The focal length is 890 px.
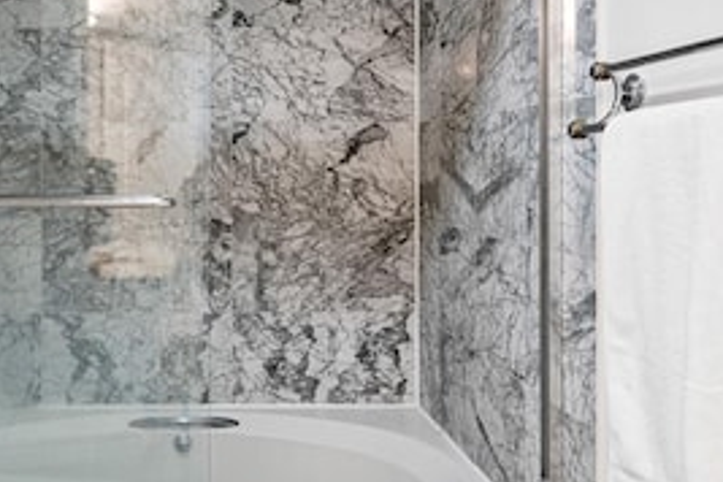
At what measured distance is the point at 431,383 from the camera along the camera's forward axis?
2.77 metres

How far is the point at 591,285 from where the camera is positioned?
1.71 metres

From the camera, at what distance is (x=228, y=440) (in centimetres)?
247

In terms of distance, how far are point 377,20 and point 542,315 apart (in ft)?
4.20

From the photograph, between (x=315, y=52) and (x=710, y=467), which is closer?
(x=710, y=467)

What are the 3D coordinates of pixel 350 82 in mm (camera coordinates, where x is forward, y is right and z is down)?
(2818, -45, -504)

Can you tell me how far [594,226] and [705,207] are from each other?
56cm

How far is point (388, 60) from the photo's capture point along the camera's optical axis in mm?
2836

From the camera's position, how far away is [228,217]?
2.75 metres

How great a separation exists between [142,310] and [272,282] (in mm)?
1058

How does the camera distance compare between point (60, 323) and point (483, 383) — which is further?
point (483, 383)

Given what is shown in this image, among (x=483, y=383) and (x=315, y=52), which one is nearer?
(x=483, y=383)

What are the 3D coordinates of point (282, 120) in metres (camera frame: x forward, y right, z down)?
(2.78, -0.26, -0.38)

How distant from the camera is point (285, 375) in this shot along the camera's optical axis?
9.28 ft

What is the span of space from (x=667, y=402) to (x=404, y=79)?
1796 millimetres

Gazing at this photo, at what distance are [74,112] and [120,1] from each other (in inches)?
9.4

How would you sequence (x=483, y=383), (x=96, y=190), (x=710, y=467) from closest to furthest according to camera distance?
(x=710, y=467) → (x=96, y=190) → (x=483, y=383)

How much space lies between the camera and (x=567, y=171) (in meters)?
1.79

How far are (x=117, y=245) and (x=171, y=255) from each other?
114 millimetres

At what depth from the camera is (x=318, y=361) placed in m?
2.85

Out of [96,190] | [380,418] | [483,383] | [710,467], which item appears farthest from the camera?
[380,418]

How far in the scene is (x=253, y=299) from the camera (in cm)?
280

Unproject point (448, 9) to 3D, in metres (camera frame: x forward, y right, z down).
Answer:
(2.51, 0.23, -0.65)
